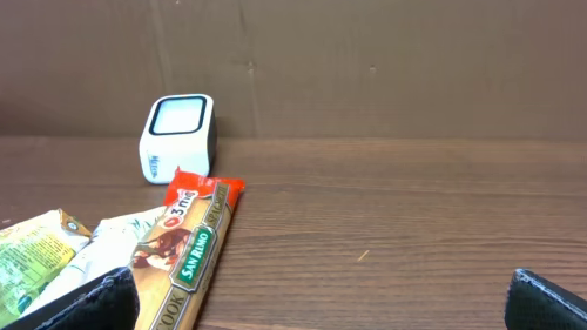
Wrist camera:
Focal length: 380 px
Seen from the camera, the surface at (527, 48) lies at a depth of 53.7 cm.
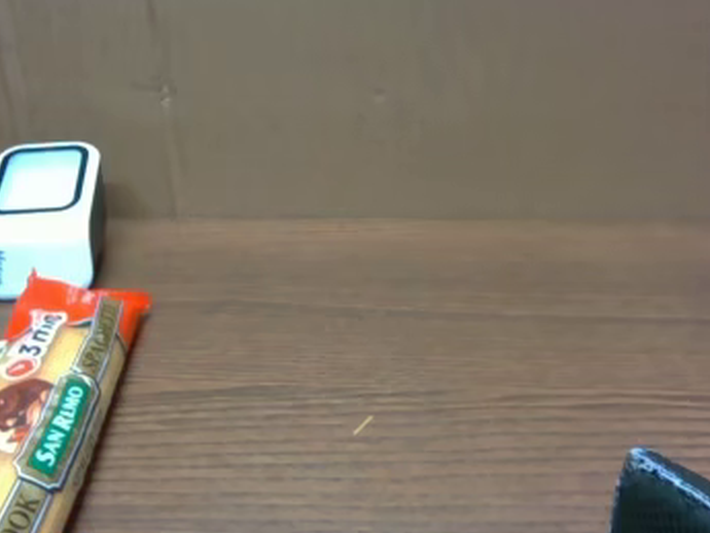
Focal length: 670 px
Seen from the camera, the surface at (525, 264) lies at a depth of 57.1 cm.
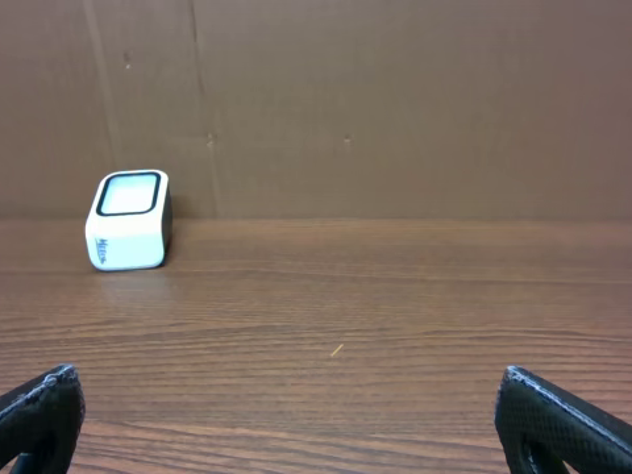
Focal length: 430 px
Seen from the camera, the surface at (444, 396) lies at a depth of 33.8 cm.
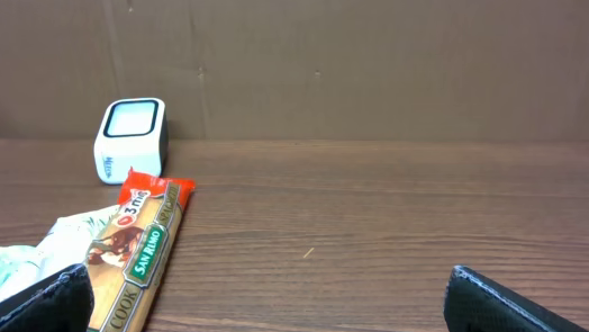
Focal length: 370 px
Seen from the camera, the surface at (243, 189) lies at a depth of 49.8 cm.
